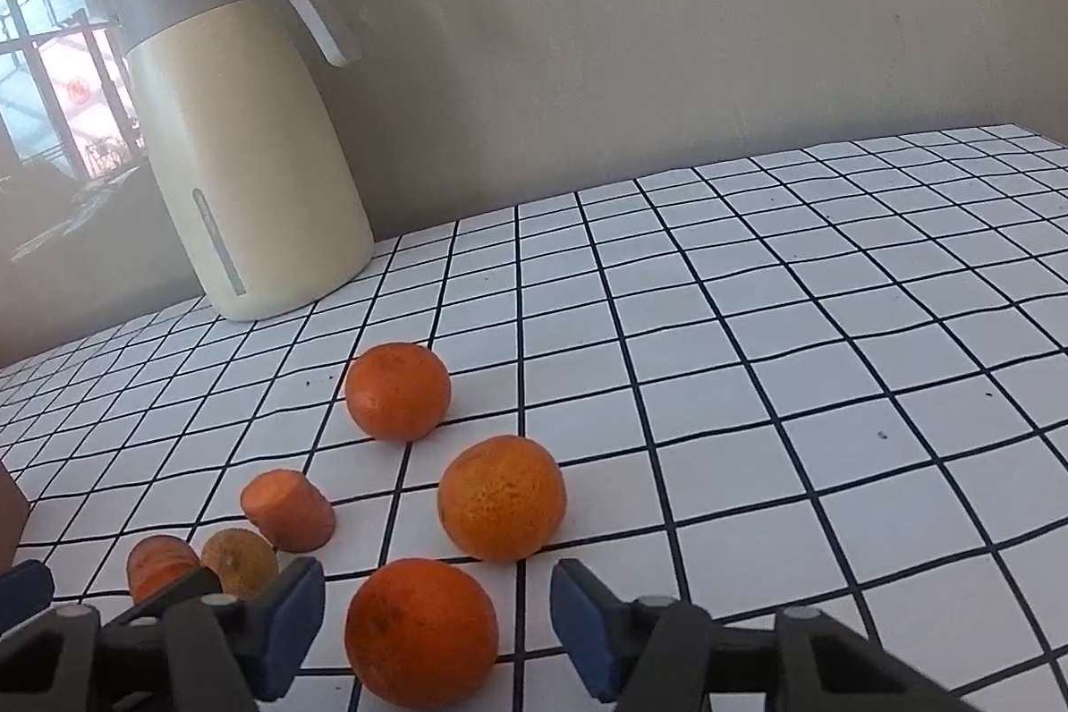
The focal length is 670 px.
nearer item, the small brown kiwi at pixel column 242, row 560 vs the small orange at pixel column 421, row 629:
the small orange
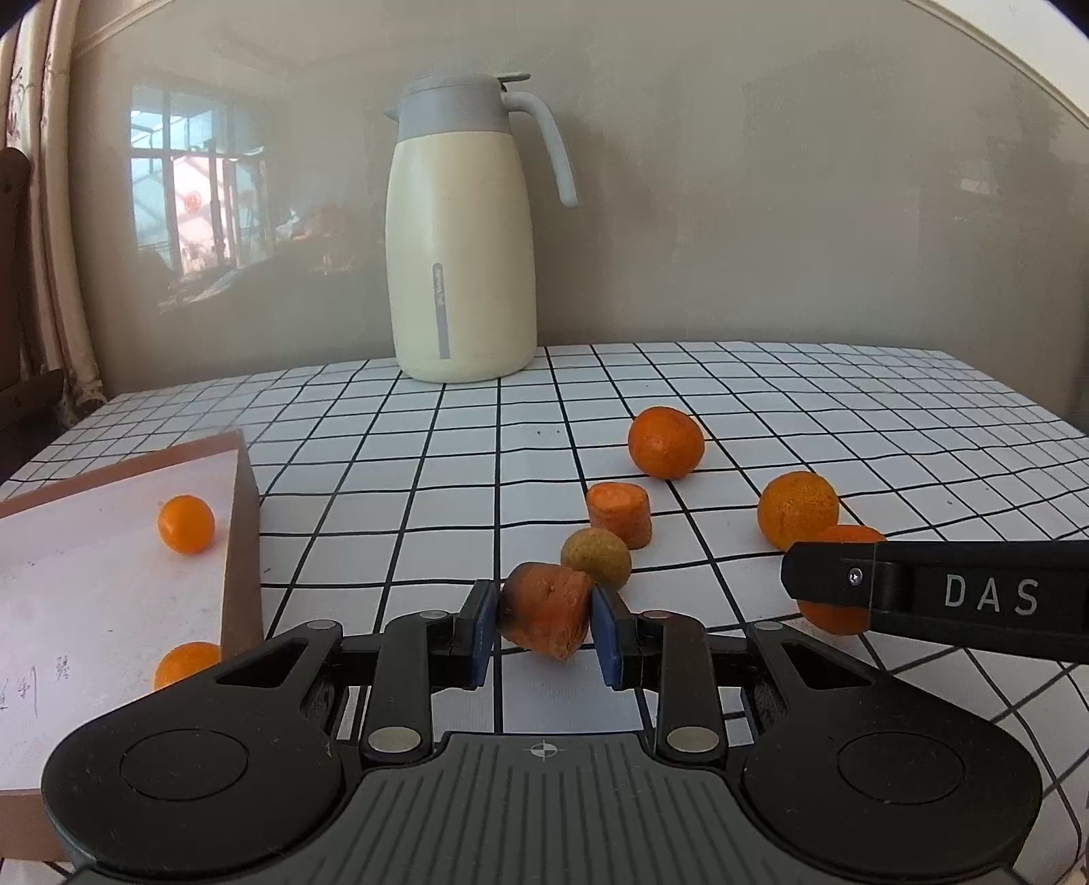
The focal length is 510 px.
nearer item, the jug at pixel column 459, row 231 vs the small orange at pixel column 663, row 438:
the small orange
